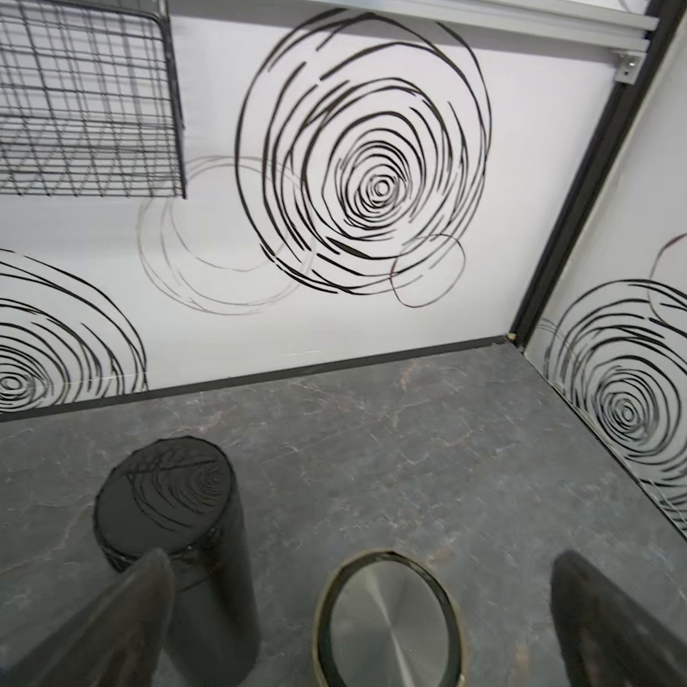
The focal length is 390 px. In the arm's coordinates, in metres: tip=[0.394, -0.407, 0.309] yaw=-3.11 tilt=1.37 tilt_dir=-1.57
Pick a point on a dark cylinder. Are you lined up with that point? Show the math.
Dark cylinder: at (166, 501)
Where the gripper would land if it went straight down: (329, 670)
Offset right in the picture ≈ -0.081 m
Offset up in the picture ≈ 0.059 m
Picture right, in the arm's axes = (cos(yaw), sin(yaw)) = (cos(-3.11), sin(-3.11)) = (-1.000, -0.032)
Picture up, in the arm's axes = (-sin(yaw), cos(yaw)) = (0.032, -1.000)
Move = offset right · picture right + offset up · picture up = -0.081 · (-1.000, -0.032) + 0.059 · (0.032, -1.000) = (0.083, -0.056) m
Target = tip + move = (0.394, -0.407) + (0.083, -0.056) = (0.477, -0.463) m
Length of the move = √(0.083² + (-0.056)²) = 0.100 m
Lined up (within 0.02 m)? 0.100 ≥ 0.02, so no
